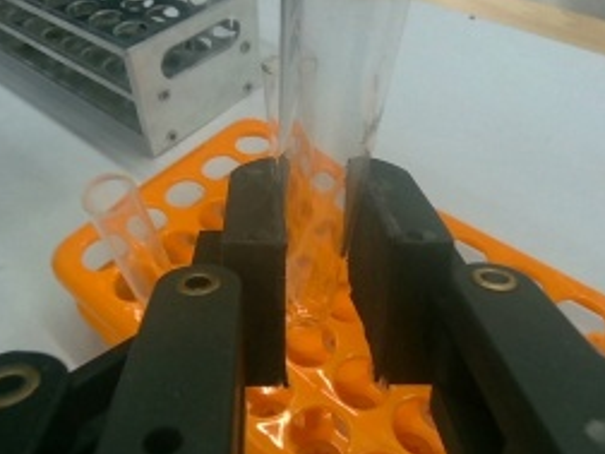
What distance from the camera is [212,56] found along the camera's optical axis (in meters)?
0.318

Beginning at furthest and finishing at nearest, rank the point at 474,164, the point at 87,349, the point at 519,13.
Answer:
the point at 519,13 > the point at 474,164 > the point at 87,349

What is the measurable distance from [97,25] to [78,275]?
160 mm

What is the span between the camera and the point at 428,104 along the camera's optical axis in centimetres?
35.4

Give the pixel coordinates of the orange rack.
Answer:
(541, 282)

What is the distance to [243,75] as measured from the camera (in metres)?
0.349

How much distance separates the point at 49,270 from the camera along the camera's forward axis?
264 millimetres

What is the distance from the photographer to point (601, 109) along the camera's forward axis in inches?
13.72

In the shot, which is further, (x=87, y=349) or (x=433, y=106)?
(x=433, y=106)

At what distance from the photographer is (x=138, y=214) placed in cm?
14.2

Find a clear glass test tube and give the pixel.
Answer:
(344,66)

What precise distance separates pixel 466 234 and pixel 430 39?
9.96 inches

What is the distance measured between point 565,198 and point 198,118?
0.223 m

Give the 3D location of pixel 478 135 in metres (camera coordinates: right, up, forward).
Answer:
(0.111, 0.058, 0.332)

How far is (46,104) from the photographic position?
0.360m

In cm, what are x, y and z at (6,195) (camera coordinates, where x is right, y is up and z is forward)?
(-17.5, 1.8, 29.9)

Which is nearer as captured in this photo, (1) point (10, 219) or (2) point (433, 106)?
(1) point (10, 219)

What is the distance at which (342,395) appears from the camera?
170 mm

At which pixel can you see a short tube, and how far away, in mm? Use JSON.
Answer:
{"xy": [123, 234], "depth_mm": 143}

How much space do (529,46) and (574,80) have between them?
0.162 feet
